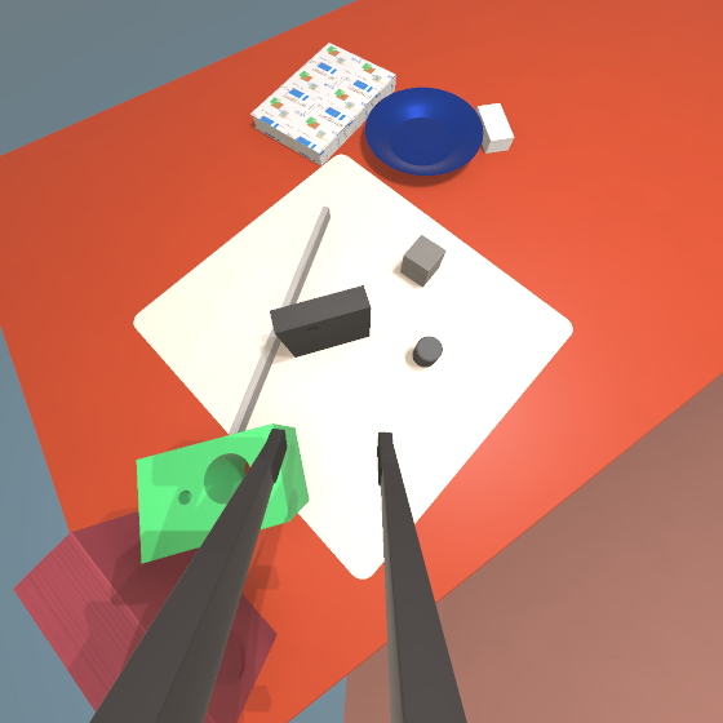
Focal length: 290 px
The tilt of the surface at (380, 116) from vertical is 64°.
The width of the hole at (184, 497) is 1.0 centimetres.
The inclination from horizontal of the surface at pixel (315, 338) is 90°.
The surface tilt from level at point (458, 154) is 26°.
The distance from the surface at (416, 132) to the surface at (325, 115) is 13.1 centimetres.
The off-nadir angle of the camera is 15°.
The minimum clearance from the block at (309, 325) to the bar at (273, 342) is 1.0 centimetres.
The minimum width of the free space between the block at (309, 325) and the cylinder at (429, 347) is 5.3 centimetres.
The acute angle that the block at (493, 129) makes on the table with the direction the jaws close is 79°.
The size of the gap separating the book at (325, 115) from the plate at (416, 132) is 1.2 centimetres.
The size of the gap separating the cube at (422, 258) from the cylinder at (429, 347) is 7.4 centimetres.
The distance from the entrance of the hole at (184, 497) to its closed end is 1.3 centimetres.
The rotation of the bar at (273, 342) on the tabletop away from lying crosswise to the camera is 73°.
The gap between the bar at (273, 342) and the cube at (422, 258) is 11.0 centimetres.
